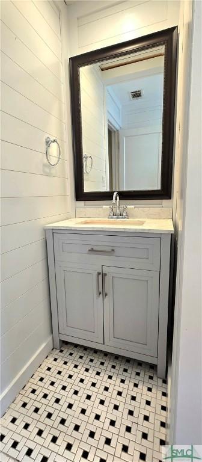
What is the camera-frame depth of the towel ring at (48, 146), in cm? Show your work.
Edge pixels: (52, 138), (53, 167)
Physical size across the view ≈ 20.1 cm
Size in the image = sqrt((53 - 52)^2 + (167 - 138)^2) = 29 px
Focal length ≈ 210 px
Distance from the camera = focal length * physical size / size in the image = 210 * 20.1 / 29 = 145.6 cm
